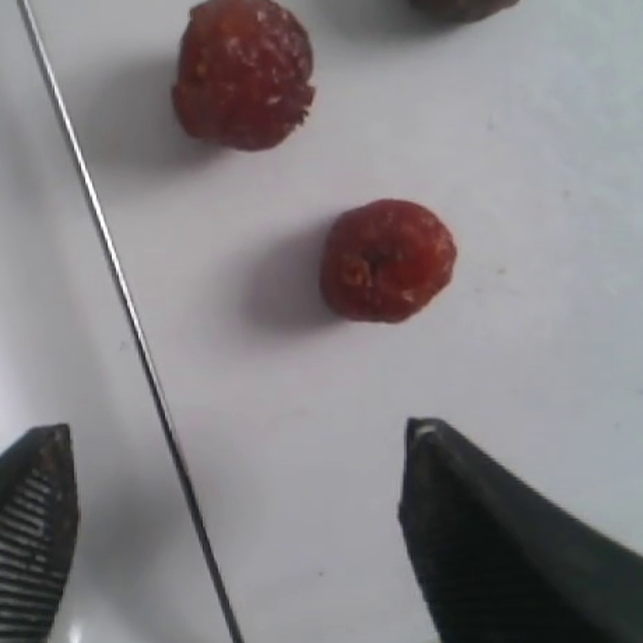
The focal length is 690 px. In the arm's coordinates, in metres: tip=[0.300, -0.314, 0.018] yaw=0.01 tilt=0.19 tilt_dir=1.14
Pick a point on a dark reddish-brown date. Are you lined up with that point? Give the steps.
Dark reddish-brown date: pixel (390, 253)
Where the gripper would land: (226, 408)
Gap right in the image: about 0.029 m
Gap up in the image: about 0.036 m
Image right, in the arm's axes = (cos(yaw), sin(yaw)) = (cos(0.01), sin(0.01)) = (1.000, 0.010)
Image up, in the arm's axes = (-sin(yaw), cos(yaw)) = (-0.010, 1.000)
Move = gap right * image right + gap up * image up = 0.029 * (1.000, 0.010) + 0.036 * (-0.010, 1.000) = (0.029, 0.036) m
New position = tip + move = (0.300, -0.314) + (0.029, 0.036) = (0.329, -0.278) m
Length of the move = sqrt(0.029^2 + 0.036^2) = 0.046 m
Lined up (within 0.02 m)? 0.046 >= 0.02, so no
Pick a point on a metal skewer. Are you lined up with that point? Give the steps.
Metal skewer: pixel (52, 83)
Where the gripper would land: (226, 408)
Gap right in the image: about -0.035 m
Gap up in the image: about 0.068 m
Image right, in the arm's axes = (cos(yaw), sin(yaw)) = (cos(0.01), sin(0.01)) = (1.000, 0.010)
Image up, in the arm's axes = (-sin(yaw), cos(yaw)) = (-0.010, 1.000)
Move = gap right * image right + gap up * image up = -0.035 * (1.000, 0.010) + 0.068 * (-0.010, 1.000) = (-0.036, 0.068) m
New position = tip + move = (0.300, -0.314) + (-0.036, 0.068) = (0.264, -0.246) m
Length of the move = sqrt((-0.036)^2 + 0.068^2) = 0.077 m
Lined up (within 0.02 m)? 0.077 >= 0.02, so no
